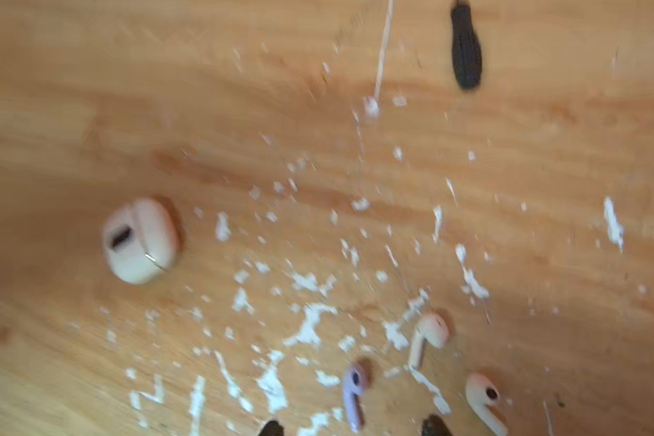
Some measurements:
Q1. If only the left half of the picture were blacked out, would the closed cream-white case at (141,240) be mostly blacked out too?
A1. yes

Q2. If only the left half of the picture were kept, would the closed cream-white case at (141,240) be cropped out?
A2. no

